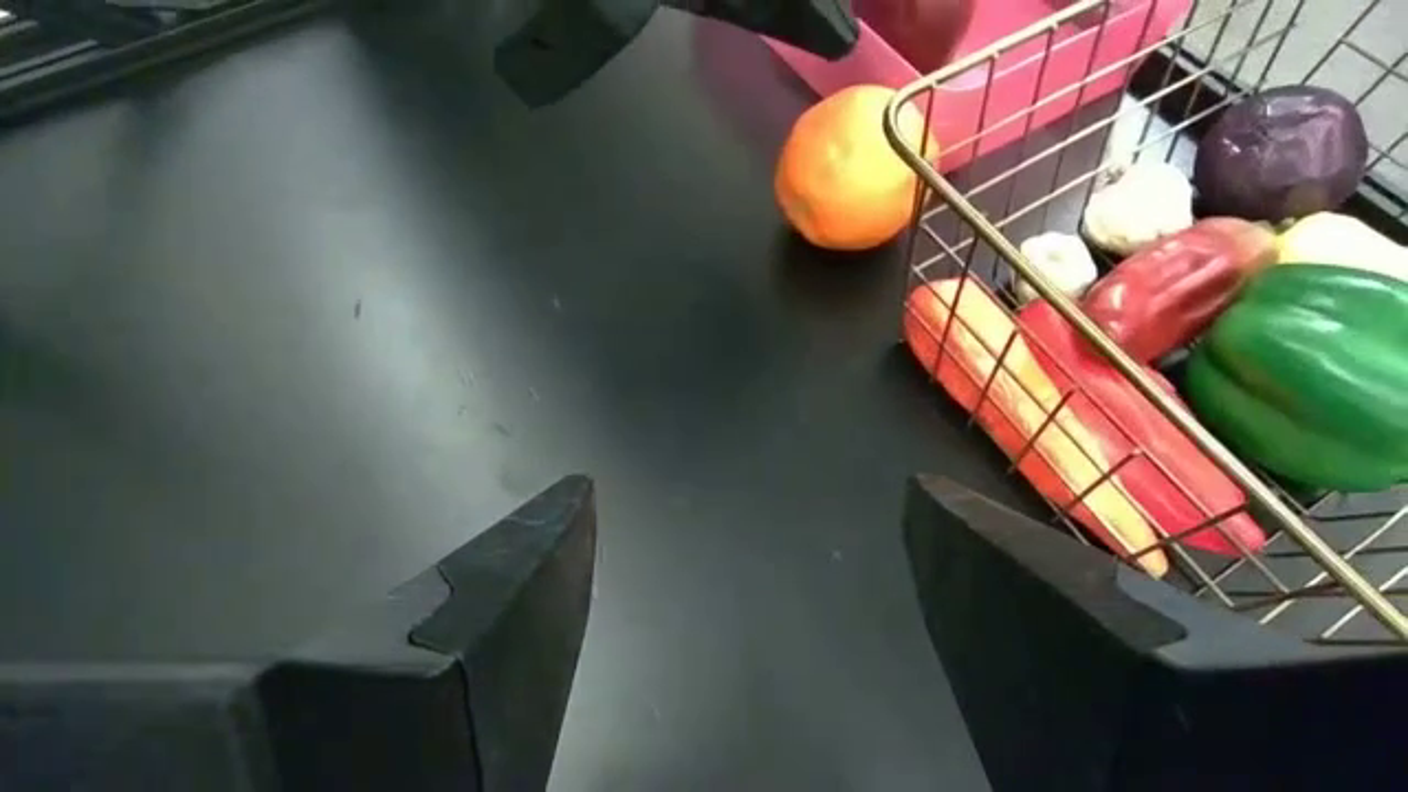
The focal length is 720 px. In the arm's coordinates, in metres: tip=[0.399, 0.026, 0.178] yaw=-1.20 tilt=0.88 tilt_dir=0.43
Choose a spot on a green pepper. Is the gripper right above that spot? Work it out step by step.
Green pepper: pixel (1299, 361)
Where the gripper would land: (763, 684)
Gap right in the picture ~ 0.196 m
Gap up in the picture ~ 0.100 m
Picture right, in the arm's axes = (cos(yaw), sin(yaw)) = (cos(-1.20), sin(-1.20)) = (0.362, -0.932)
Picture up, in the arm's axes = (-sin(yaw), cos(yaw)) = (0.932, 0.362)
Move = gap right * picture right + gap up * picture up = 0.196 * (0.362, -0.932) + 0.100 * (0.932, 0.362) = (0.164, -0.146) m
New position = tip + move = (0.399, 0.026) + (0.164, -0.146) = (0.563, -0.120) m
Length of the move = sqrt(0.164**2 + (-0.146)**2) = 0.220 m
Lined up (within 0.02 m)? 0.220 >= 0.02, so no
